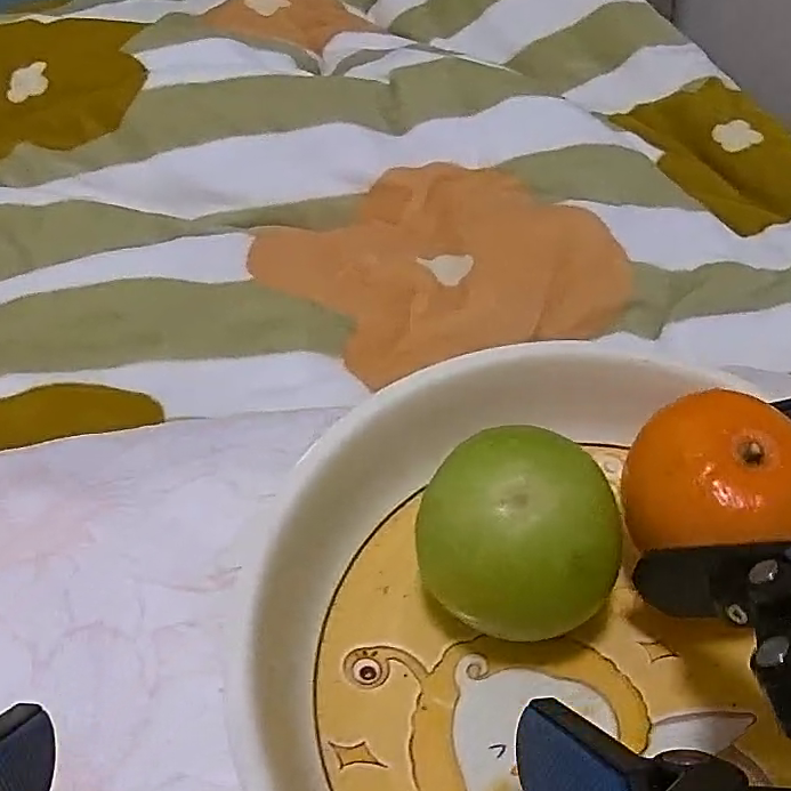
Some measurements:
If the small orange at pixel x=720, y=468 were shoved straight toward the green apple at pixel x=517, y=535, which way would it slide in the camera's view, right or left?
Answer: left
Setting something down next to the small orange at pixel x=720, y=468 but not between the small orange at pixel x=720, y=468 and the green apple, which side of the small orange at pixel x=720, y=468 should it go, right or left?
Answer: right
